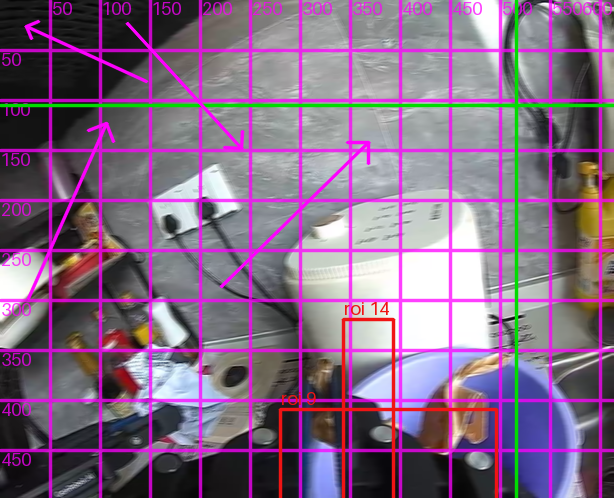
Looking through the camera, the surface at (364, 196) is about 46.0cm away.
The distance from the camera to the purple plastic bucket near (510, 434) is 20.1cm.
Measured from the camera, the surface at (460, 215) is 26.2cm away.
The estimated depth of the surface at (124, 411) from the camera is 50.4cm.
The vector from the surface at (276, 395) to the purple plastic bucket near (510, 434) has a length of 40.2cm.
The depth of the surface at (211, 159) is 49.2cm.
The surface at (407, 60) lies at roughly 36.1cm from the camera.
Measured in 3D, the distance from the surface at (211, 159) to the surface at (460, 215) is 39.5cm.
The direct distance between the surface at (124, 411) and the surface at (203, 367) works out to 21.0cm.
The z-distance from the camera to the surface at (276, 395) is 50.7cm.
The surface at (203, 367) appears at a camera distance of 62.8cm.
